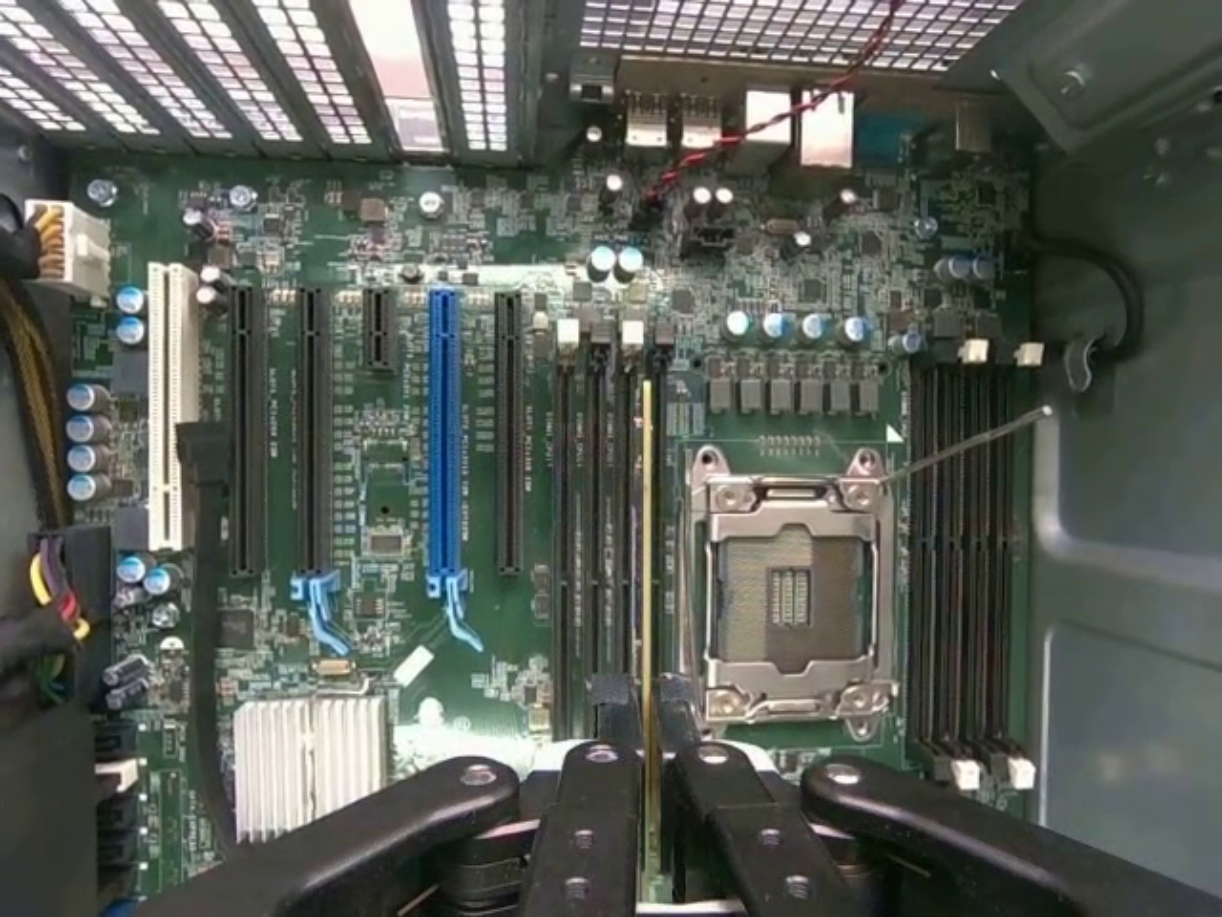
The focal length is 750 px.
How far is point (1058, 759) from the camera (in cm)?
26.2
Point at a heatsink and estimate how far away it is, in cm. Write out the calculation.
Location: (308, 753)
Opposite edges: (233, 769), (387, 762)
Span in pixels = sqrt((387 - 233)^2 + (769 - 762)^2) = 154 px
True span ≈ 4.7 cm
Depth = focal length * true span / span in pixels = 750 * 4.7 / 154 = 22.9 cm
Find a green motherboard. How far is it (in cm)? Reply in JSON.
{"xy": [384, 516], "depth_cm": 24.6}
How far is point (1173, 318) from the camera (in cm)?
22.0
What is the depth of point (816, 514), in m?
0.258
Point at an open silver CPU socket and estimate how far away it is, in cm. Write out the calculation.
Location: (789, 585)
Opposite edges: (788, 476), (788, 721)
Span in pixels = 721 - 476 = 245 px
True span ≈ 8.4 cm
Depth = focal length * true span / span in pixels = 750 * 8.4 / 245 = 25.7 cm
